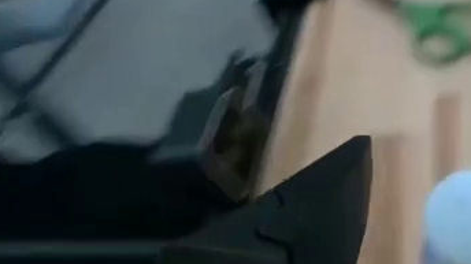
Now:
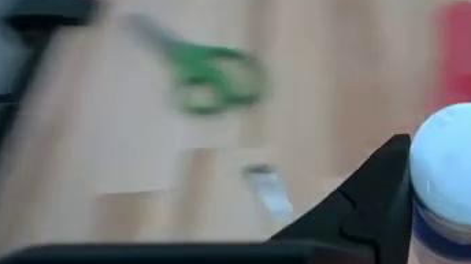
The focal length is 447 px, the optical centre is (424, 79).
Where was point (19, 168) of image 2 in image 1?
[291, 116]
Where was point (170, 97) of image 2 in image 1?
[409, 52]
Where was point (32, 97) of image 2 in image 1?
[292, 58]
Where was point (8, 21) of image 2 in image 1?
[264, 2]
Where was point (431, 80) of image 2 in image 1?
out of view
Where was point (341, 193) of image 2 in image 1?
on the gripper
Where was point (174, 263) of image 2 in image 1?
on the gripper
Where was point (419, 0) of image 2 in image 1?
out of view
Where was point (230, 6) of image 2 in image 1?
out of view
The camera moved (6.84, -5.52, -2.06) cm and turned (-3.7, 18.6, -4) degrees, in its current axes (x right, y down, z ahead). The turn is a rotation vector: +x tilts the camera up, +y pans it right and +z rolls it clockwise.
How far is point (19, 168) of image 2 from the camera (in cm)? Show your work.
Same point in image 1: (291, 116)
Lens distortion: small
With the camera's turn undone = (291, 116) rotated by (3.7, -18.6, 4) degrees = (108, 74)
Parallax in y = 74 − 168 = -94 px
Pixels from centre = 74 − 79 = -5 px
Depth = (focal length × move down − pixels from centre × move ahead) / parallax = (447 × (-5.52) − (-5) × (-2.06)) / (-94) = (-2467.44 − 10.3) / (-94) = -2477.74 / (-94) = 26.4 cm
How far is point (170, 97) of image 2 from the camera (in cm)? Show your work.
Same point in image 1: (409, 52)
Lens distortion: small
With the camera's turn undone = (409, 52) rotated by (3.7, -18.6, 4) degrees = (259, 13)
Parallax in x = 259 − 170 = 89 px
Pixels from centre = 259 − 424 = -165 px
Depth = (focal length × move right − pixels from centre × move ahead) / parallax = (447 × 6.84 − (-165) × (-2.06)) / 89 = (3057.48 − 339.9) / 89 = 2717.58 / 89 = 30.5 cm
